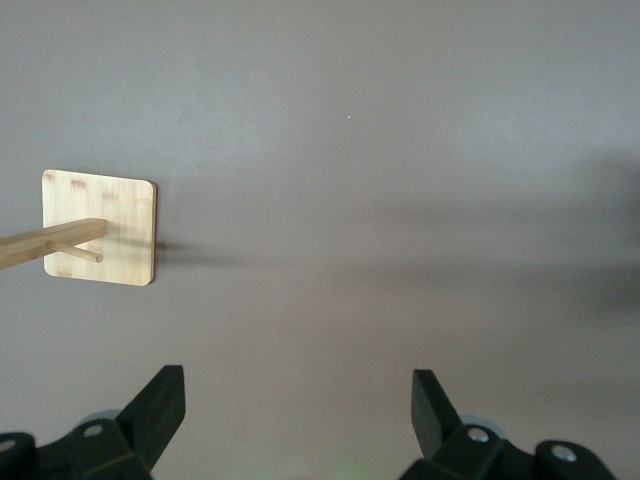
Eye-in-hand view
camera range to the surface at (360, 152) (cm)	56.6
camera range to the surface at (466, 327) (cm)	62.1
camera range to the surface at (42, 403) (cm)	64.0
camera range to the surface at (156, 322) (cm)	61.5
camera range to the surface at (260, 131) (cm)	55.9
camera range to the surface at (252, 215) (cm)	58.3
